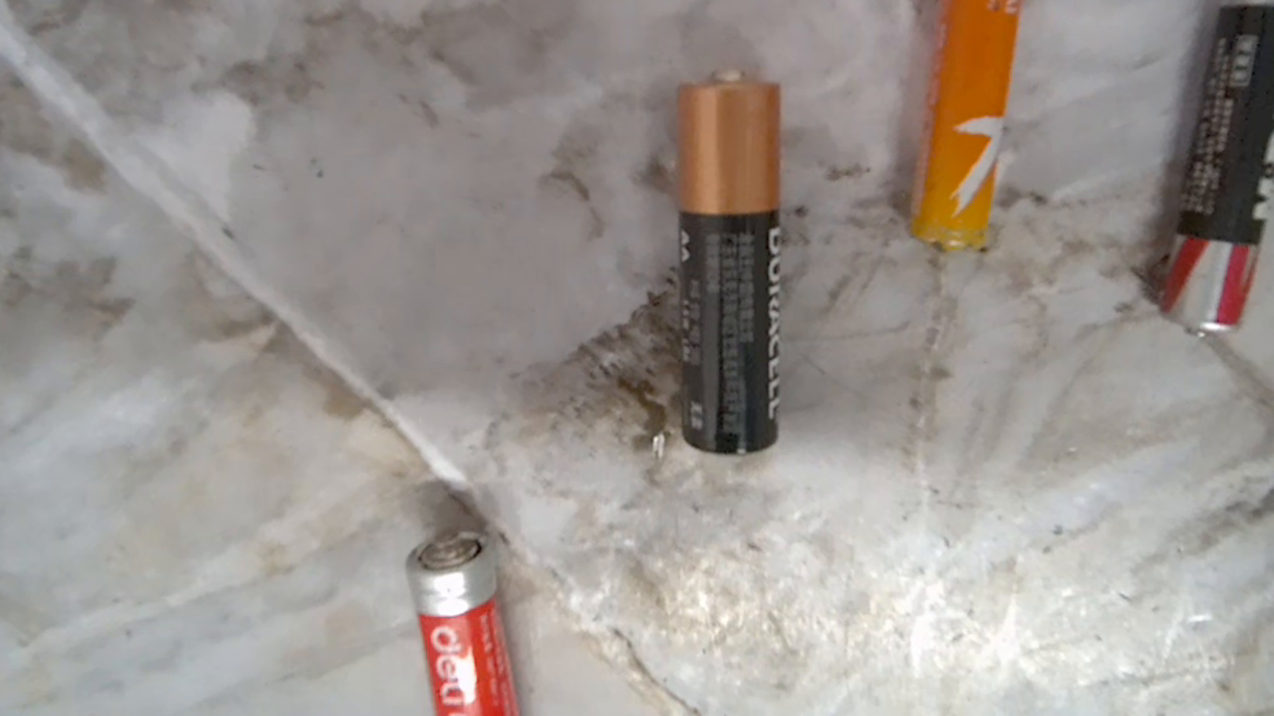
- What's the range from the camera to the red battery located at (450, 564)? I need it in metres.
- Roughly 0.15 metres.
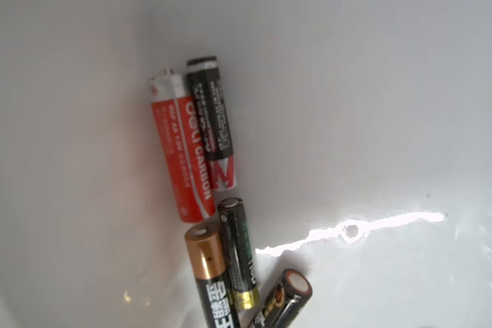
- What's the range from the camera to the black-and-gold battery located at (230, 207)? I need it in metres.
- Roughly 0.11 metres.
